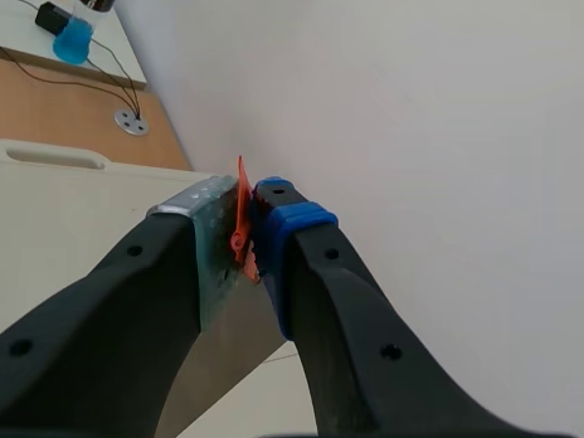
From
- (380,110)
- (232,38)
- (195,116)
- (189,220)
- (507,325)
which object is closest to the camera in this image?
(189,220)

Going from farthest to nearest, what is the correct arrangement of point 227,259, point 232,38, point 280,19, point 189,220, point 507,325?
point 232,38 > point 280,19 > point 507,325 > point 227,259 > point 189,220

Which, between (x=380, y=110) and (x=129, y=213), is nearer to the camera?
(x=129, y=213)

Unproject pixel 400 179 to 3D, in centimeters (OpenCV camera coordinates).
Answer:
(15.4, -5.7, 69.8)

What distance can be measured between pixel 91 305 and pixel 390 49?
0.710m

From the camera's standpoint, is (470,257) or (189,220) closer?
(189,220)

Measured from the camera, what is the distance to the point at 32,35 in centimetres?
96.7

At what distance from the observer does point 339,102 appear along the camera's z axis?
0.774 m

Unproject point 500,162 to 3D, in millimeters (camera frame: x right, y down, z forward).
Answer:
(258, -70, 604)

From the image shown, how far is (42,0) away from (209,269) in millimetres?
1210

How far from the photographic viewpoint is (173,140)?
3.426ft

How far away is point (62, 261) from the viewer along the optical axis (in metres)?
0.448

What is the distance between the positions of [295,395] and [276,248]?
434 millimetres

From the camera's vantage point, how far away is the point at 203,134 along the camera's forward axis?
101.1 cm

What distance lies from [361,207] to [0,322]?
49.9cm

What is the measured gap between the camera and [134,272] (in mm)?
83

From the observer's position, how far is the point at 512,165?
59.3 cm

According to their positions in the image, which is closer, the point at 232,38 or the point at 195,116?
the point at 232,38

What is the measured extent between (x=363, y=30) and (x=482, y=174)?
296 mm

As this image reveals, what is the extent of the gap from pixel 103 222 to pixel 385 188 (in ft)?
1.291

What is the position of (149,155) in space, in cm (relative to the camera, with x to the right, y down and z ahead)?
(-28.1, -12.5, 96.4)

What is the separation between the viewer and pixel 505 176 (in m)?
0.601

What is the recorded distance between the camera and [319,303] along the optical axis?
0.085m
